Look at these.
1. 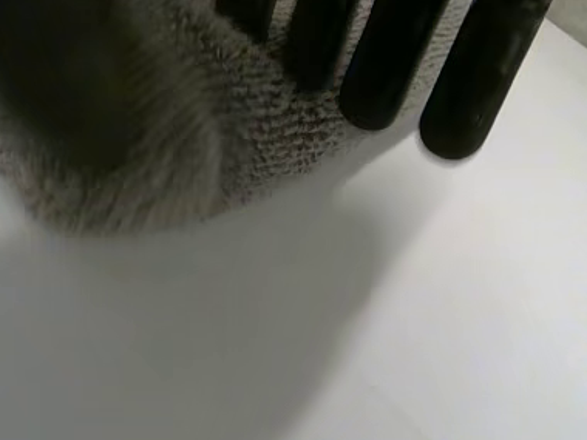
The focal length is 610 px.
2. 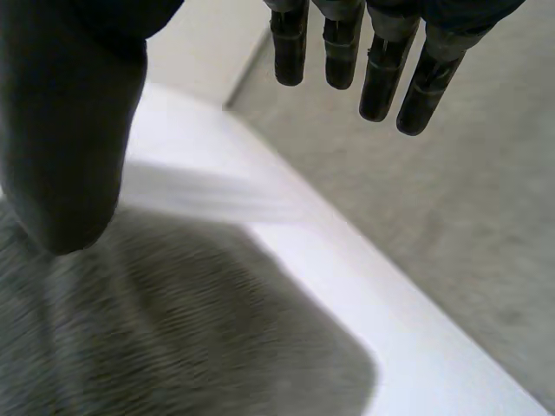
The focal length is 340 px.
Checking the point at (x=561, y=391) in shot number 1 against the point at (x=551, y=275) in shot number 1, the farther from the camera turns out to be the point at (x=551, y=275) in shot number 1.
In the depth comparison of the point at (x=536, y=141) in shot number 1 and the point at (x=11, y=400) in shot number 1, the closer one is the point at (x=11, y=400) in shot number 1.
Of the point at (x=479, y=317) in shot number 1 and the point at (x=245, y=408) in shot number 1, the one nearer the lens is the point at (x=245, y=408) in shot number 1.
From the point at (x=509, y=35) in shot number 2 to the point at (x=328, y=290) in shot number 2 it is 518 mm.
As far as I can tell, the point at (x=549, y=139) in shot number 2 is 517 mm from the camera.
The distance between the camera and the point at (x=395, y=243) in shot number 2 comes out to 651 mm.
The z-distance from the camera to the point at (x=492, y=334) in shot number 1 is 178 mm.
